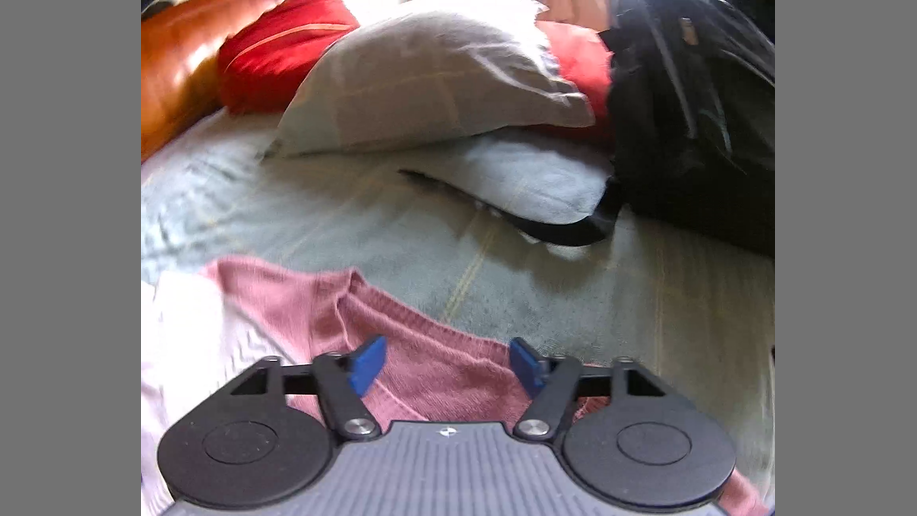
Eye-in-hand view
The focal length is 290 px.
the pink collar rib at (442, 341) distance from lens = 18 cm.
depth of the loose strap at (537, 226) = 24 cm.
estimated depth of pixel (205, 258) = 24 cm.
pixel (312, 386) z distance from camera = 8 cm.
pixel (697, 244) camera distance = 23 cm.
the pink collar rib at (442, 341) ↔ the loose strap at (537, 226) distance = 13 cm.
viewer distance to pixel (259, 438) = 5 cm.
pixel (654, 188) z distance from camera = 21 cm.
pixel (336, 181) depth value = 31 cm.
